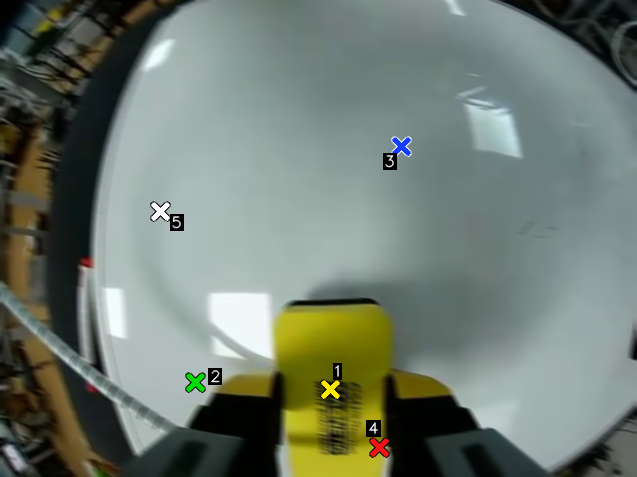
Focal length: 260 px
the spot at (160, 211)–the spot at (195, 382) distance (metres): 0.123
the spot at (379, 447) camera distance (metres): 0.081
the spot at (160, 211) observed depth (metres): 0.159
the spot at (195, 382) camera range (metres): 0.144
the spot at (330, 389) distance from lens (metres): 0.087
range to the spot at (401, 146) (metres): 0.146
